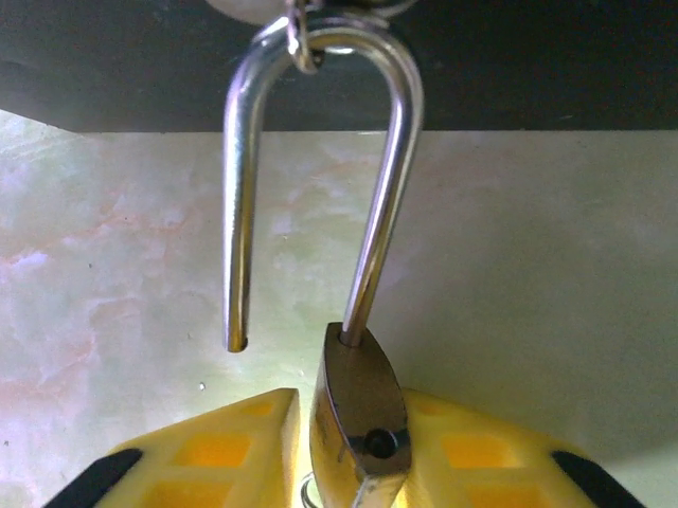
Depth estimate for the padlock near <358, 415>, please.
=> approx. 70mm
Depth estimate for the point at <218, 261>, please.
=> approx. 113mm
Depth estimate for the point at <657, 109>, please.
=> approx. 70mm
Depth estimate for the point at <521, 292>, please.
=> approx. 86mm
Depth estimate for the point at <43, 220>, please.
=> approx. 138mm
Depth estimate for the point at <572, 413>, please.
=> approx. 82mm
